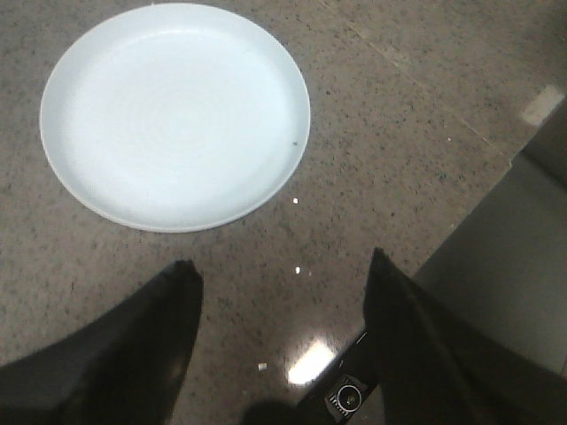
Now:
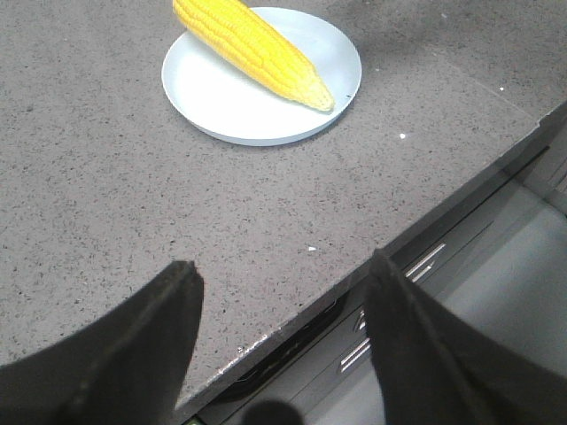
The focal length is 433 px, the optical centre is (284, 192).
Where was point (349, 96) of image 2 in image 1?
[297, 145]
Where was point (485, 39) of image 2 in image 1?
[454, 38]
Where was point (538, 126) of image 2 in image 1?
[510, 167]
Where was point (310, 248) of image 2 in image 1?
[260, 368]
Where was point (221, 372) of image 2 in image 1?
out of view
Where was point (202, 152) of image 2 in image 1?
[115, 238]
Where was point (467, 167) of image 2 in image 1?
[434, 234]
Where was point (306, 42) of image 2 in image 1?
[237, 53]
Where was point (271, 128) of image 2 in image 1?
[202, 195]
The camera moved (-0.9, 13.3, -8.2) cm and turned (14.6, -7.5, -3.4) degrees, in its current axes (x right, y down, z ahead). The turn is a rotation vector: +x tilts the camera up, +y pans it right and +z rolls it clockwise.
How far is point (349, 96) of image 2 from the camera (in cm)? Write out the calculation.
In image 1: (297, 145)
Lens distortion: small
Without the rotation = (297, 145) rotated by (-14.6, 7.5, 3.4) degrees = (354, 259)
Shift in y = 259 - 96 = 163 px
Pixels from centre = 259 - 192 = 67 px
Depth = (focal length * move down - pixels from centre * move ahead) / shift = (433 * 13.3 - 67 * (-8.2)) / 163 = (5758.9 - (-549.4)) / 163 = 6308.3 / 163 = 38.7 cm
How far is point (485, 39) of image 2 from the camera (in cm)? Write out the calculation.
In image 1: (454, 38)
Lens distortion: small
Without the rotation = (454, 38) rotated by (-14.6, 7.5, 3.4) degrees = (518, 161)
Shift in y = 161 - 39 = 122 px
Pixels from centre = 161 - 192 = -31 px
Depth = (focal length * move down - pixels from centre * move ahead) / shift = (433 * 13.3 - (-31) * (-8.2)) / 122 = (5758.9 - 254.2) / 122 = 5504.7 / 122 = 45.1 cm
